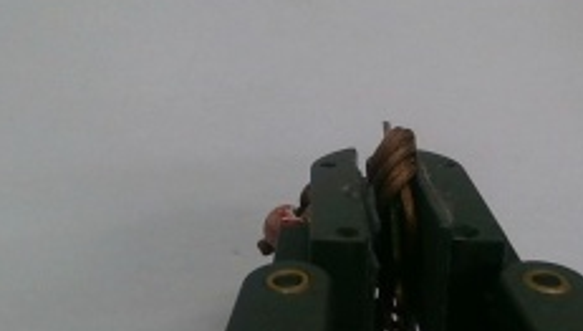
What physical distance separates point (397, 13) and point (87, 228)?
0.159 metres

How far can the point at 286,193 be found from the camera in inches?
6.63

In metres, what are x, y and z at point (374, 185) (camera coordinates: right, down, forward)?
(0.016, 0.004, 0.102)

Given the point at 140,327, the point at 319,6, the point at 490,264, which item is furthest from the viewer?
the point at 319,6

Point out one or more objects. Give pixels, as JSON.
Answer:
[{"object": "small beaded bracelet", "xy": [394, 165]}]

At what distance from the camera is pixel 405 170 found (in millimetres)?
99

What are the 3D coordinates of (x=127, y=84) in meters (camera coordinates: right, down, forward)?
(-0.056, -0.028, 0.195)

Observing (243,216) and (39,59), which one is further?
(39,59)

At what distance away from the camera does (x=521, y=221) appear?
168 mm

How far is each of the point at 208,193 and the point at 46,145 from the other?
53mm

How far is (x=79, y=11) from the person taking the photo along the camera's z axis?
0.726ft

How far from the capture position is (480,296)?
7.7cm

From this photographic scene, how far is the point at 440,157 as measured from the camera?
103 millimetres

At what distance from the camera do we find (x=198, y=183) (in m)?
0.168

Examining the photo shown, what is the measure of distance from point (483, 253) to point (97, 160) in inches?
5.08

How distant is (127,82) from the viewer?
19.6 centimetres

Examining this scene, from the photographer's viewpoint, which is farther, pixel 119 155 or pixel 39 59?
pixel 39 59

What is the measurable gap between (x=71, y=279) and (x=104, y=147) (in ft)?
0.152
